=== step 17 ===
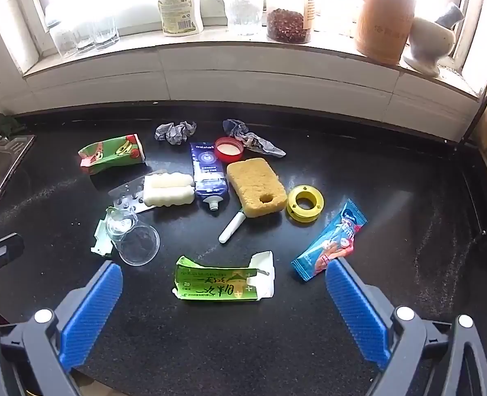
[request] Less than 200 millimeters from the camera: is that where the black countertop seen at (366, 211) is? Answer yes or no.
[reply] No.
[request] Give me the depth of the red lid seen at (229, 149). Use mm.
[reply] Approx. 425 millimeters.
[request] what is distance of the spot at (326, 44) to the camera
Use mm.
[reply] Approx. 346 millimeters.
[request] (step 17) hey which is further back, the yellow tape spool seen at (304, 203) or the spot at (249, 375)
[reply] The yellow tape spool seen at (304, 203).
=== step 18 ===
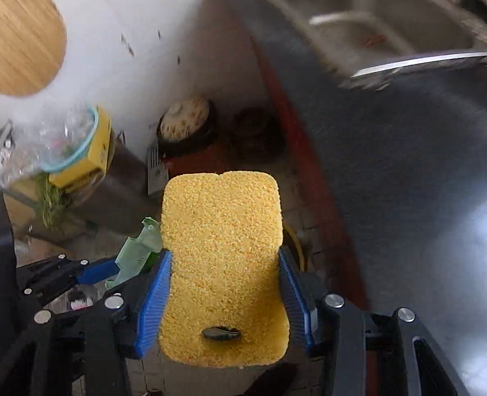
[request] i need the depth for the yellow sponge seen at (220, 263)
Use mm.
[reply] Approx. 116 millimeters.
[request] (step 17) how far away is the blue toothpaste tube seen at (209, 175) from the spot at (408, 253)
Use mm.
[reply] Approx. 339 millimeters.
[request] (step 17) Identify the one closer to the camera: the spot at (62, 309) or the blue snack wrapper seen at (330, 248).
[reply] The spot at (62, 309).
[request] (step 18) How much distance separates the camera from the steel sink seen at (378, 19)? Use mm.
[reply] Approx. 445 millimeters.
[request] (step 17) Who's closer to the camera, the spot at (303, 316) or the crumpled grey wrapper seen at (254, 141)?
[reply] The spot at (303, 316).
